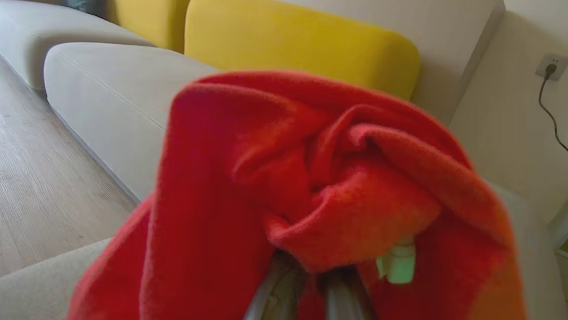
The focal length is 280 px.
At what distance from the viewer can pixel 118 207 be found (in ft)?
2.66

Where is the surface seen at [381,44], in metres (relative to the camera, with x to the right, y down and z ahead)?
(0.258, -0.305, 0.725)

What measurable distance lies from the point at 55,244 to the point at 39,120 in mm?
689

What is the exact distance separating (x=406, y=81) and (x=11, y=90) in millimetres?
1625

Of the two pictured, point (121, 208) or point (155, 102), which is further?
point (121, 208)

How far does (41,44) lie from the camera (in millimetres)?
1107

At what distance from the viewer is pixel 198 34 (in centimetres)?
124.9

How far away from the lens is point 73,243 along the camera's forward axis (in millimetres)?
683

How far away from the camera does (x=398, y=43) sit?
0.70 metres

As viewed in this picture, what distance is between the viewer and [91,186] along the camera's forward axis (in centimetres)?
86.4

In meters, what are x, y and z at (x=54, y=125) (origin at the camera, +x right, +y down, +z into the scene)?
(-0.858, -0.128, 1.106)

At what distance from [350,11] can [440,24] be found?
1.133 feet

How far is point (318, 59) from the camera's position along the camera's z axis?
2.818 feet

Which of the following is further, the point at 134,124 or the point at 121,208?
the point at 121,208

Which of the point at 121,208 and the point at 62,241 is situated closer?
the point at 62,241

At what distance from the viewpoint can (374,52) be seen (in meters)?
0.74

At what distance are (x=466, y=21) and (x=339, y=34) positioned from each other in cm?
38.5

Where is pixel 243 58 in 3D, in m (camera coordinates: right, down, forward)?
(-0.151, -0.381, 1.081)

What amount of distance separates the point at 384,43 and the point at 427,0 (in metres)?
0.30

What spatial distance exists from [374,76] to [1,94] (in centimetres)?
151.1

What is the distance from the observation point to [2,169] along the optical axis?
2.793 ft
